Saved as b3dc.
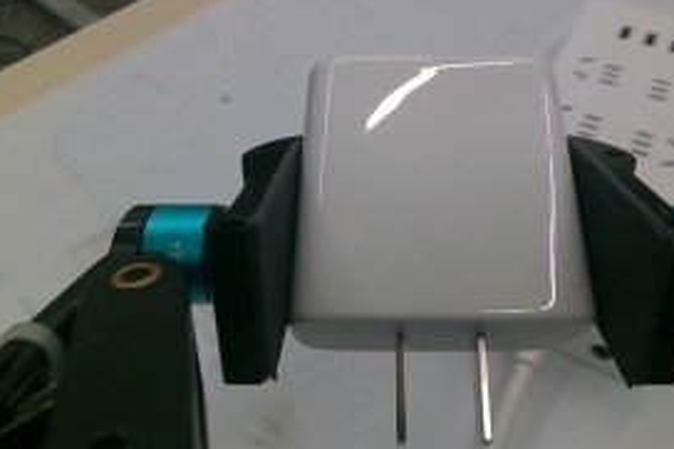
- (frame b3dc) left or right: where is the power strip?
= right
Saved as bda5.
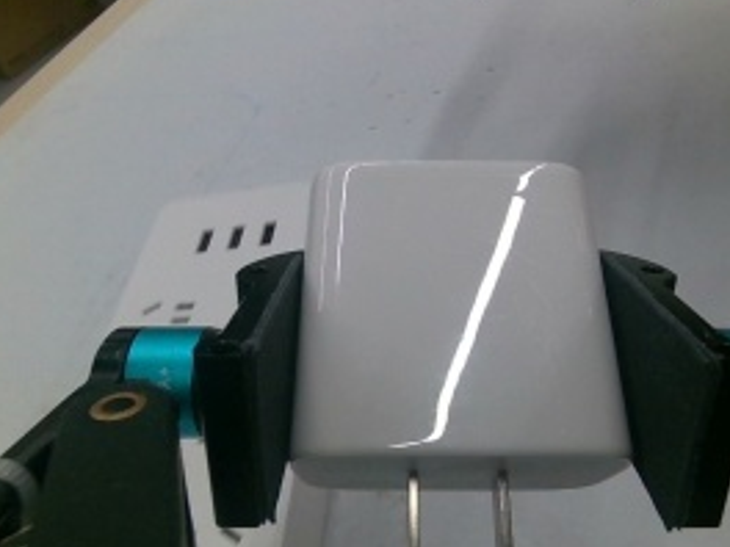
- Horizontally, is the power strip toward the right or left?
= left
